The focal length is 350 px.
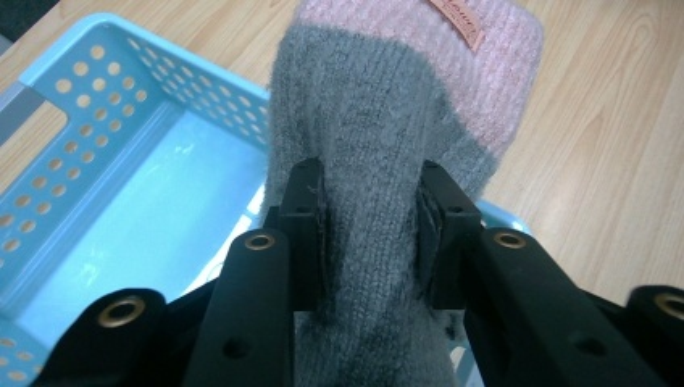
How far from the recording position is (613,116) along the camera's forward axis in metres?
0.279

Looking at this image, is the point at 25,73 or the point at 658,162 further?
the point at 658,162

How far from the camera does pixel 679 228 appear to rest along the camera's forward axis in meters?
0.249

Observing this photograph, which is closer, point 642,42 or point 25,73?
point 25,73

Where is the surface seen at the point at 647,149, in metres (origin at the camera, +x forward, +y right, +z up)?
(0.269, 0.236, 0.035)

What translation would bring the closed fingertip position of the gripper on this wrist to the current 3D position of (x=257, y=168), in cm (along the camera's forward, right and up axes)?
(16.4, -7.0, 1.5)

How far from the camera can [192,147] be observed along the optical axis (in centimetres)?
27.9

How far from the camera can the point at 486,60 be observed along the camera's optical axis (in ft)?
0.322

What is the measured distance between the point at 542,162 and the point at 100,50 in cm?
32.2

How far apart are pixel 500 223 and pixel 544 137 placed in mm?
148

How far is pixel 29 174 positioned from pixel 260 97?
6.51 inches

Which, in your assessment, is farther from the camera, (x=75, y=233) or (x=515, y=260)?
(x=75, y=233)

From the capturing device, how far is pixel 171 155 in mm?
278

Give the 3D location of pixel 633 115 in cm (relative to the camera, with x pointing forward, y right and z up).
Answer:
(27.8, 23.3, 6.3)

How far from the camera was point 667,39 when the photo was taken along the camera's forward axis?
0.300 m

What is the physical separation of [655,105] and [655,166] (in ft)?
0.181

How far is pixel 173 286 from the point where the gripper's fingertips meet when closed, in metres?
0.198

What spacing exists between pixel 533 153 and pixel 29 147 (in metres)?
0.401

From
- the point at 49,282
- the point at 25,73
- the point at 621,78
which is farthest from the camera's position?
the point at 621,78

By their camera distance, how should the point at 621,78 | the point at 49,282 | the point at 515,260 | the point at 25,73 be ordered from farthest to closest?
the point at 621,78 > the point at 49,282 > the point at 25,73 > the point at 515,260

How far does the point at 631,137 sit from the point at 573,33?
10.6 centimetres

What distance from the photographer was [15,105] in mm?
205

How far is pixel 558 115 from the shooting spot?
0.920 feet

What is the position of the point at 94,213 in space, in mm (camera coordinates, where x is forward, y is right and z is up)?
(264, -189, -15)

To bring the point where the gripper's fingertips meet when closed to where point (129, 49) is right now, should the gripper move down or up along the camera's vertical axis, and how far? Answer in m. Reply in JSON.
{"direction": "up", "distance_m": 0.094}

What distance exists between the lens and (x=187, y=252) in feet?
0.831

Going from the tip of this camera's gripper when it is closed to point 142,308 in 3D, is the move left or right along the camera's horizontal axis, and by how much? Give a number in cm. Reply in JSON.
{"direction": "left", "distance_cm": 3.9}
